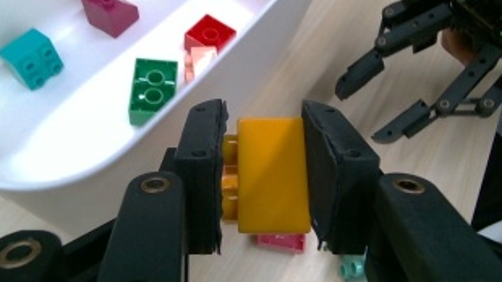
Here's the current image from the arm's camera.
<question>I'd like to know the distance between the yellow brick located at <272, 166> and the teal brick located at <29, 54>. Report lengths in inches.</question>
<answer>8.9</answer>
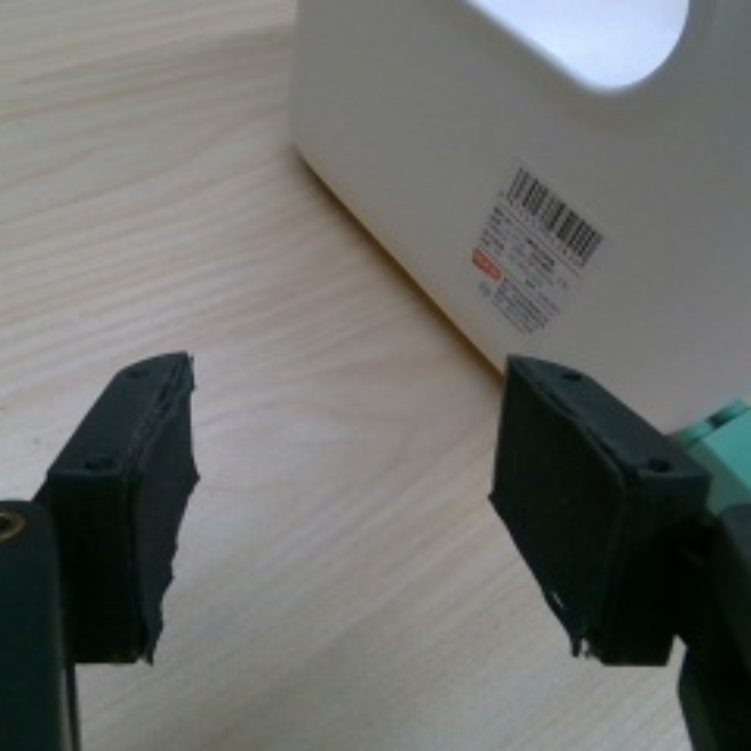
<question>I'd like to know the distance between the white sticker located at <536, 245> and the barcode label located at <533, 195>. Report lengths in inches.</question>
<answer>0.5</answer>
